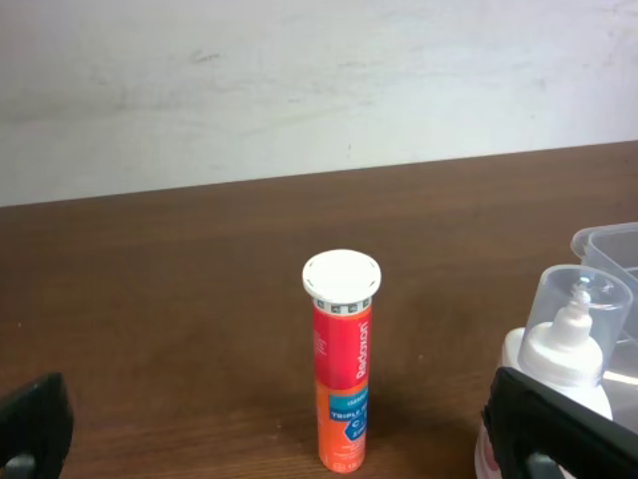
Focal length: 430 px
Prompt: Who is nearer to the camera, the spot at pixel x=335, y=210 or the spot at pixel x=550, y=88?
Response: the spot at pixel x=335, y=210

Prompt: How far into the scene is the spot at pixel x=391, y=140, counting from the camera (mm)?
Response: approximately 627 mm

Prompt: Which is further off, the spot at pixel x=479, y=44 or the spot at pixel x=12, y=308?
Response: the spot at pixel x=479, y=44

